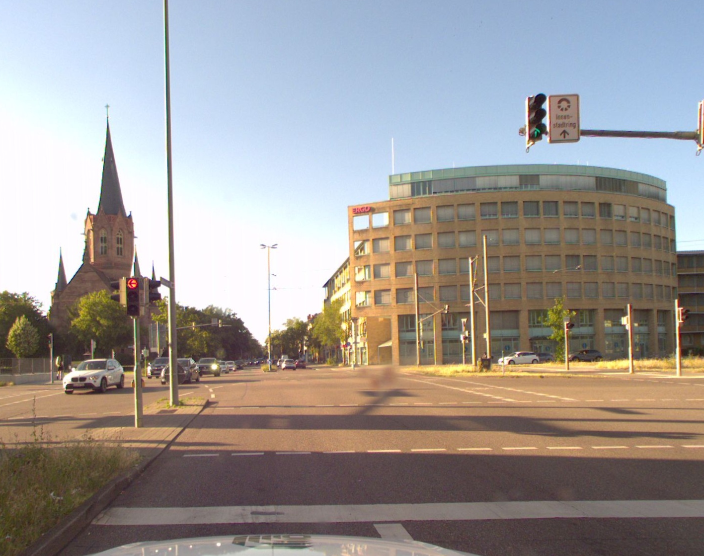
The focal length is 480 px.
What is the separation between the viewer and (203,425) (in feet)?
31.3

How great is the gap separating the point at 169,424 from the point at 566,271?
67439mm

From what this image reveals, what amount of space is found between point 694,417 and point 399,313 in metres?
55.5

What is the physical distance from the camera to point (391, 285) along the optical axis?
67643 millimetres

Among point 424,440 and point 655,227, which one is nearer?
point 424,440

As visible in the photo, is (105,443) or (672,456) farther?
(672,456)

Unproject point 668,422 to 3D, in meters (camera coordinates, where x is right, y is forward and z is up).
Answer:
(6.16, 10.56, -2.92)

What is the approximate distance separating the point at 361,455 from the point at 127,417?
7.22 metres

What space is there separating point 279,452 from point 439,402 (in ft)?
25.9

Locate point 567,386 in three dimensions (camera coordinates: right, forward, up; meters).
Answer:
(7.88, 19.43, -4.12)

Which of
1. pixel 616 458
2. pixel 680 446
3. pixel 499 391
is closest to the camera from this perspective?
pixel 616 458

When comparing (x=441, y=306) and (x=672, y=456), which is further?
(x=441, y=306)

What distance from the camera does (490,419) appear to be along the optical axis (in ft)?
35.7

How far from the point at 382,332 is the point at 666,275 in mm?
40007

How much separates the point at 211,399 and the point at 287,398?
2675mm

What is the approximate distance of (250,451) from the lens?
7040mm

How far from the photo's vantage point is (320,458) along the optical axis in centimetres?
673

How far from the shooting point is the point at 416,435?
866cm

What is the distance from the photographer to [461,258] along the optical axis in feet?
223

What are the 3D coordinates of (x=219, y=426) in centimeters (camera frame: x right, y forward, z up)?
(-277, 948, -304)

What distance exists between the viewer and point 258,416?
11.0 meters

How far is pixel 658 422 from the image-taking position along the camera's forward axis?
10.6 meters

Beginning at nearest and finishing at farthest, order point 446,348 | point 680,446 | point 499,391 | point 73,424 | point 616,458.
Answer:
1. point 616,458
2. point 680,446
3. point 73,424
4. point 499,391
5. point 446,348
